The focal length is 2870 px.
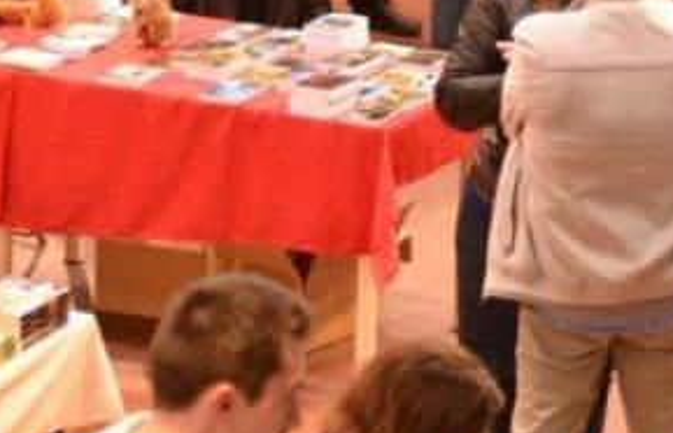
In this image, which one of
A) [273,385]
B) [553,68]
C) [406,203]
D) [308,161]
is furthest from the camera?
[406,203]

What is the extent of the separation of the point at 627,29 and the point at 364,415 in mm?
1379

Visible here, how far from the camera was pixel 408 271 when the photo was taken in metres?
7.50

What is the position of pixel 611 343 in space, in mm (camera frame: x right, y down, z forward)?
(475, 219, 4954)

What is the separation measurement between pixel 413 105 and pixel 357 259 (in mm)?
407

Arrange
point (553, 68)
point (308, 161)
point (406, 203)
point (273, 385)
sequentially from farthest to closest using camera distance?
point (406, 203), point (308, 161), point (553, 68), point (273, 385)

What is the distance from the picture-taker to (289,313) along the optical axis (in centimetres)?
328

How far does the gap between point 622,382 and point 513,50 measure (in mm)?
638

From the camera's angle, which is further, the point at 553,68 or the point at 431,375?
the point at 553,68

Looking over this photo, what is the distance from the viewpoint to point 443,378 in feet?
11.4

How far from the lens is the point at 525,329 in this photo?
196 inches

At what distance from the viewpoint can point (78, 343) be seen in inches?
198

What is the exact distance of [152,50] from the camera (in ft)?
22.1

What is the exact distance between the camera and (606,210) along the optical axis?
4.75 metres

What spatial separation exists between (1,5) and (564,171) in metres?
2.41

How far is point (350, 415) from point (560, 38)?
1338 mm

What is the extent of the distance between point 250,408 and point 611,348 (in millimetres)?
1852

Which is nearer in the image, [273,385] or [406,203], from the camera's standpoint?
[273,385]

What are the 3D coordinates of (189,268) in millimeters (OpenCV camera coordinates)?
(-351, 125, 6870)

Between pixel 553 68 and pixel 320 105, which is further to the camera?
pixel 320 105

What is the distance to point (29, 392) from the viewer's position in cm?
493

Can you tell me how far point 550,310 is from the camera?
4.88m

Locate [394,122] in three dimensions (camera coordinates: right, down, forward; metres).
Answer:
(0.13, -0.21, 6.27)
